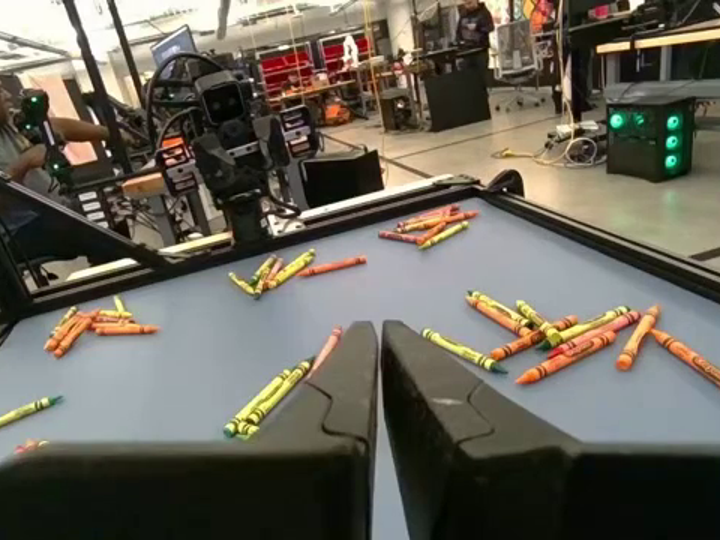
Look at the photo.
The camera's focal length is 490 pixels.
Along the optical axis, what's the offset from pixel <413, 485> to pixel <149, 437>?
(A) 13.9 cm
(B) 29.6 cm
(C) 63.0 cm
B
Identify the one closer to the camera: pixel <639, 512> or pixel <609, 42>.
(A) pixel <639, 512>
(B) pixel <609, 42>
A
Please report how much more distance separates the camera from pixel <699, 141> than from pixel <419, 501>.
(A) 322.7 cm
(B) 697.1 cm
A
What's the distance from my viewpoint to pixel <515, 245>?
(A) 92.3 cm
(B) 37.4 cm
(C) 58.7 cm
C
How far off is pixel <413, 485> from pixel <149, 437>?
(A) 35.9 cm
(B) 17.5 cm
A
